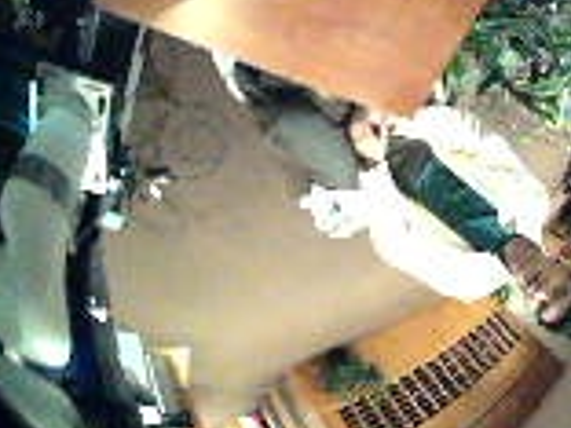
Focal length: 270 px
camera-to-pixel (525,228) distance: 24.6 inches
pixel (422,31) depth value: 12.2 inches
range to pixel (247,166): 55.8 inches
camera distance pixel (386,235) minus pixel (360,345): -144.9 inches
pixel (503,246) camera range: 25.7 inches
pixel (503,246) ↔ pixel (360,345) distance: 171.7 inches
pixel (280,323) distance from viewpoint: 115.8 inches
